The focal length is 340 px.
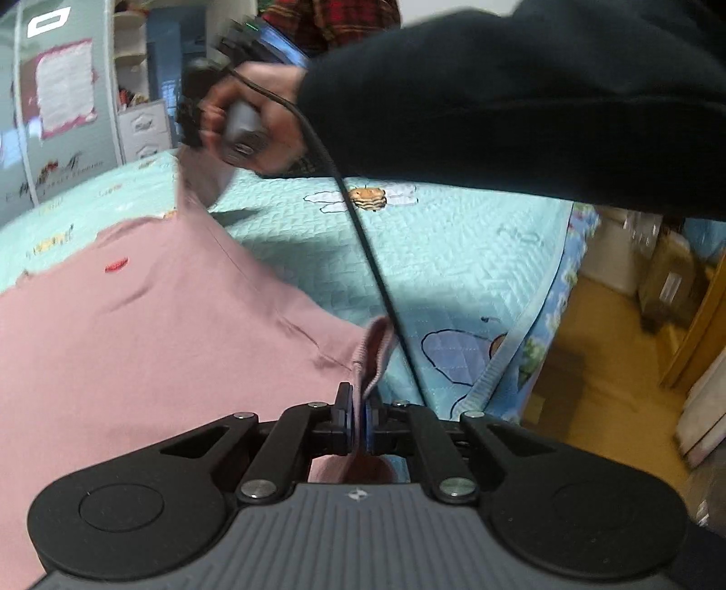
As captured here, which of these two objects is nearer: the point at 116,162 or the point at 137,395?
the point at 137,395

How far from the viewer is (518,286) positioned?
305mm

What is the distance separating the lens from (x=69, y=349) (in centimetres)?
22.8

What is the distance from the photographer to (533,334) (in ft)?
0.878

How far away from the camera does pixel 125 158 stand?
1765mm

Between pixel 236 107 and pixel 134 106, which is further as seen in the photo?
pixel 134 106

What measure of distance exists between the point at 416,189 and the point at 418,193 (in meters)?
0.025

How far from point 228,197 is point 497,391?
56.4 centimetres

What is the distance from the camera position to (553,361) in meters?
0.897

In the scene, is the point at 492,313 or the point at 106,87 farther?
the point at 106,87

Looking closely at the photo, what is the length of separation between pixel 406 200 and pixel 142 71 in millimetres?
2927

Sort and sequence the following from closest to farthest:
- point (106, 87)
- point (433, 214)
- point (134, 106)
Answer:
point (433, 214) < point (106, 87) < point (134, 106)

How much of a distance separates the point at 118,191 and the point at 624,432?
159.3cm

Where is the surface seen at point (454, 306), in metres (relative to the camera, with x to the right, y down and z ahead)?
(0.083, -0.001, 0.278)

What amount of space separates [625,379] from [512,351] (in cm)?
95.4

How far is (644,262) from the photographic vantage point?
102.4cm

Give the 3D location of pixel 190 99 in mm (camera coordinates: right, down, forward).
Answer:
(-165, -207, 259)

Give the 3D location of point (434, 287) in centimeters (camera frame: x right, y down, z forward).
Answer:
(7.1, -1.8, 30.3)

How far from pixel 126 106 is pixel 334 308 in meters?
2.515

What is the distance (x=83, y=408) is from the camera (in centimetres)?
17.7

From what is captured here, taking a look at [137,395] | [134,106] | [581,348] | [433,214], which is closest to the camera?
[137,395]

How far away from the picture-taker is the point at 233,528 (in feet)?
0.165

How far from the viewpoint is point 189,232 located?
1.349ft
